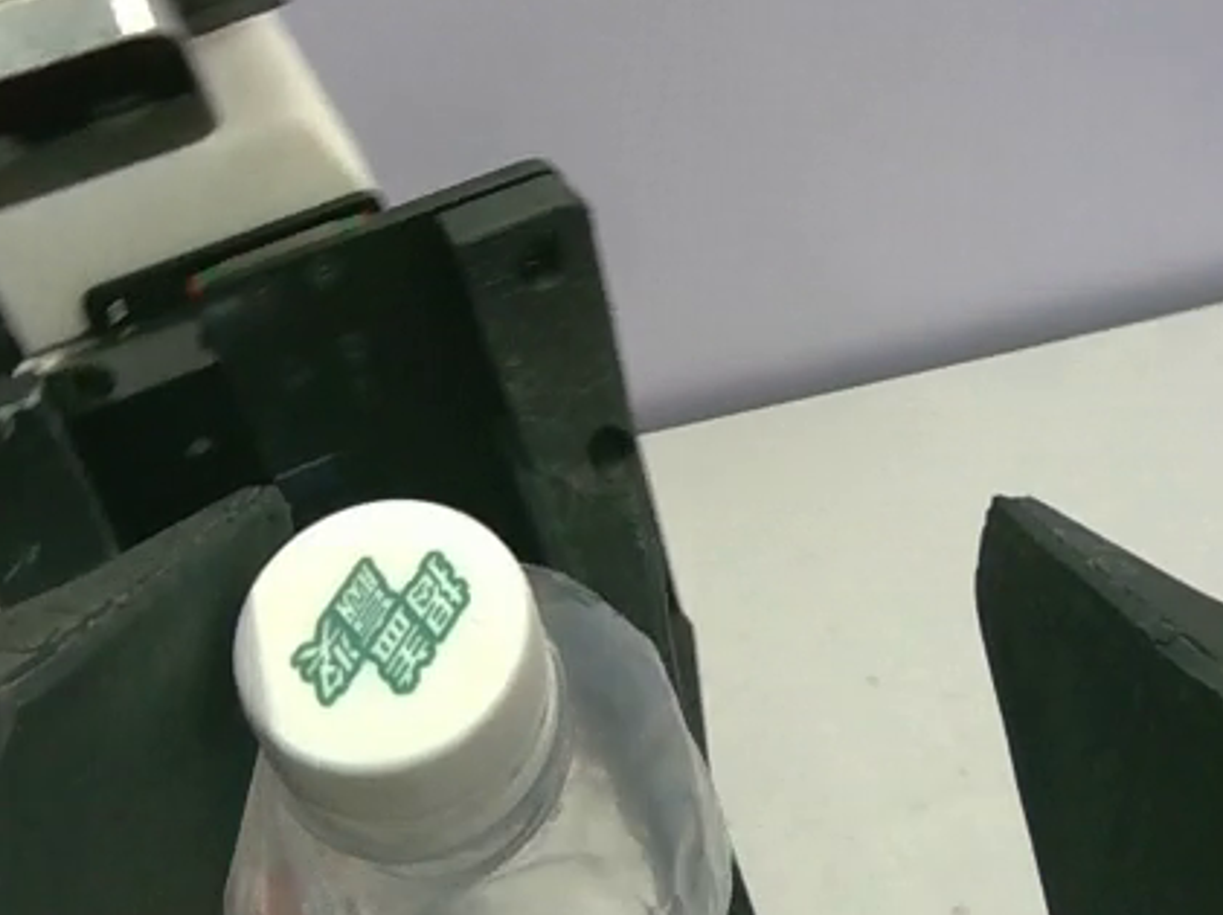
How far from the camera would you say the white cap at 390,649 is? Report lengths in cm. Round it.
Approximately 12 centimetres
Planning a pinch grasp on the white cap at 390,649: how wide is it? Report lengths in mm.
Approximately 27 millimetres
